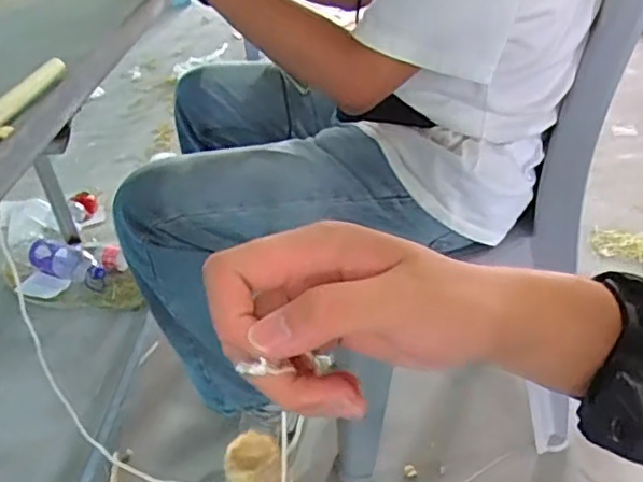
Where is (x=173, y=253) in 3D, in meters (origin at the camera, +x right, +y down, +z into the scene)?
(-0.192, 0.016, 0.841)

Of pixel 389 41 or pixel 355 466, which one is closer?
pixel 389 41

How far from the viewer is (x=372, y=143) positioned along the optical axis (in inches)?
32.90

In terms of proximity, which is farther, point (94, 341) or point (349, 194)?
point (94, 341)

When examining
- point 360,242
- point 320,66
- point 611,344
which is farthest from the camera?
point 320,66

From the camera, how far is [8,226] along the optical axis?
1987 millimetres

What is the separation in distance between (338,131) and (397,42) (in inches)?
8.39

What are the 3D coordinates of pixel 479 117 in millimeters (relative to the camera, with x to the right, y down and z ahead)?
(201, -157, 819)

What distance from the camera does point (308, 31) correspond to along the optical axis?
2.436ft

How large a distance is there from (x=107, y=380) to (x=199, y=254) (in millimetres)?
716

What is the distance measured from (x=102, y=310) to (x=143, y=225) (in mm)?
850

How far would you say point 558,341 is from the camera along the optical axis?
0.958 feet

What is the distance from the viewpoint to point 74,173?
212.5cm

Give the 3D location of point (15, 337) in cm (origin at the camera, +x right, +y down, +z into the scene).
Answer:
(-71.2, 22.4, 150.1)

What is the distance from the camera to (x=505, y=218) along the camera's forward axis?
2.917 feet

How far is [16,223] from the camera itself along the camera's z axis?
1978mm

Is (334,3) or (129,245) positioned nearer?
(129,245)

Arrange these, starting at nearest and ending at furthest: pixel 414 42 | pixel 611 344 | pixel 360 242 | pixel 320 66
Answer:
pixel 360 242 → pixel 611 344 → pixel 414 42 → pixel 320 66

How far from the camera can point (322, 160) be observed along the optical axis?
85.0 cm

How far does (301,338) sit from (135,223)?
25.53 inches

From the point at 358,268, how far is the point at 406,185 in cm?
60.2

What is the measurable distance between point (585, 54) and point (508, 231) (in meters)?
0.27

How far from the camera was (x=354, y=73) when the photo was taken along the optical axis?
0.75 m
